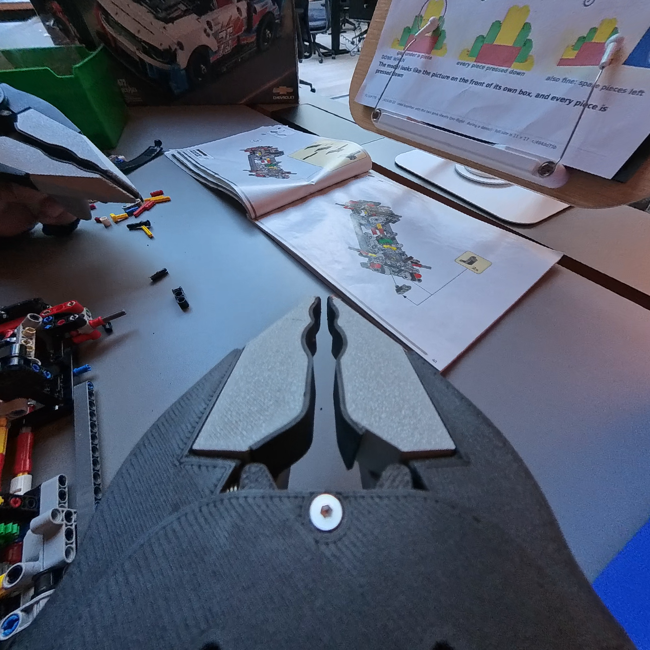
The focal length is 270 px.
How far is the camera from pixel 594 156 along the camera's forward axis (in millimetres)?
218

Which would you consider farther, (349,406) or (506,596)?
(349,406)

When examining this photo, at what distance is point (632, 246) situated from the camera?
0.927 ft

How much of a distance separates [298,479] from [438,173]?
1.368 feet

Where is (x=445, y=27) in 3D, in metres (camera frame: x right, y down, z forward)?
(0.121, -0.299, 0.274)

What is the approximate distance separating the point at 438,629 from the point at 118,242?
1.239ft

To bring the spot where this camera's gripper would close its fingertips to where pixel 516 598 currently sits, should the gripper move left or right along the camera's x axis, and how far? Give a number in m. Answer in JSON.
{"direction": "right", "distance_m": 0.029}

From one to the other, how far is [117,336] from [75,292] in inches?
3.15

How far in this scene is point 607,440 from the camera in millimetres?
166

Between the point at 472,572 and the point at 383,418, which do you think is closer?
the point at 472,572

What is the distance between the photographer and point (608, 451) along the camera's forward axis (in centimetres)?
16.2

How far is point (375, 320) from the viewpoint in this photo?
0.727 feet

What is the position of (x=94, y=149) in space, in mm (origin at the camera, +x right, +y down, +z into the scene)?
(-189, -144, 224)

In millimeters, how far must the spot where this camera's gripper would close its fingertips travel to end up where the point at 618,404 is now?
207

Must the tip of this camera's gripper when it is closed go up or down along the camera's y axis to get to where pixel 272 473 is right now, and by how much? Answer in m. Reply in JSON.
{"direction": "down", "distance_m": 0.052}

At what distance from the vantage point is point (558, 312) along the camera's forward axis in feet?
0.750

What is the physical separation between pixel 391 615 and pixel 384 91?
42.6cm

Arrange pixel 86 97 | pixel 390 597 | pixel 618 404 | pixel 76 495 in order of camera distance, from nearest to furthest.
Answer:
pixel 390 597 < pixel 76 495 < pixel 618 404 < pixel 86 97

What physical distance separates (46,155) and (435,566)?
1.094ft

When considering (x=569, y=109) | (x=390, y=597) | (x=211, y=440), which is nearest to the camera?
(x=390, y=597)

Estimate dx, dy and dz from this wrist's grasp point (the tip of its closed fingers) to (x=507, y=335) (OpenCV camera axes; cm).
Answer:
(14.4, 2.2, 6.3)

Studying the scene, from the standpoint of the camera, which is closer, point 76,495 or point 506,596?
point 506,596

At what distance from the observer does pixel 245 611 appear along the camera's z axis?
39mm

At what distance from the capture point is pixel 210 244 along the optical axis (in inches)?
11.54

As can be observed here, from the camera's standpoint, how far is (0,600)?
112mm

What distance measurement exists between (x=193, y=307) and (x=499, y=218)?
0.343 meters

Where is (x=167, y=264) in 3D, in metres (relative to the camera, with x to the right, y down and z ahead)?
(-0.158, -0.061, 0.273)
